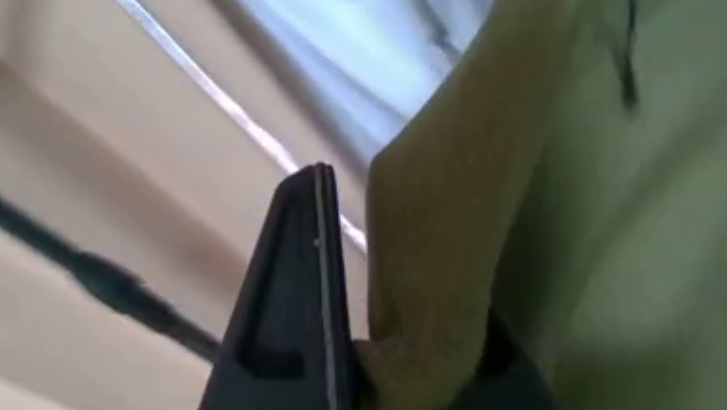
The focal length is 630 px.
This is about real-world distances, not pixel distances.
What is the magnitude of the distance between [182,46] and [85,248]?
0.208 metres

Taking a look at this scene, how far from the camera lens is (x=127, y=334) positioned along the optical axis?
694mm

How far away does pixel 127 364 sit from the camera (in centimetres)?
70.8

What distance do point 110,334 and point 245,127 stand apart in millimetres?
299

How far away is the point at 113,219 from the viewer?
58.0 cm

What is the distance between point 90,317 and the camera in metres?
0.653

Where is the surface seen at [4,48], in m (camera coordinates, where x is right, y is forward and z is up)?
(-0.290, 0.472, 0.127)

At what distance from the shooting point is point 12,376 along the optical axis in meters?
0.598

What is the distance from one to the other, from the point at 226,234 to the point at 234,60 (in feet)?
0.745

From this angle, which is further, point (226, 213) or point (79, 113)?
point (226, 213)

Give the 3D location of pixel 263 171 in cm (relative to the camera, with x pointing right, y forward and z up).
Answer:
(-10.5, 62.8, 3.5)

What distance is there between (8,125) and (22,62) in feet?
0.177

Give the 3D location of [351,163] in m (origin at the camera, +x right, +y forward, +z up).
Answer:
(-0.016, 0.676, 0.045)

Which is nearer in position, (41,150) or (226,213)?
(41,150)

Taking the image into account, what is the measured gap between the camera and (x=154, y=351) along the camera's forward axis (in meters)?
0.723

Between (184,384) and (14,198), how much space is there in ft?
1.213

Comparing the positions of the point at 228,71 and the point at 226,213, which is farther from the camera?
the point at 226,213

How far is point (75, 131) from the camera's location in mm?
539

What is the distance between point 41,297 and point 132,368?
0.160 metres

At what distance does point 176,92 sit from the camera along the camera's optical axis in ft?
1.765

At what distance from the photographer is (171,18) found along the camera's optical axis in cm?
48.8
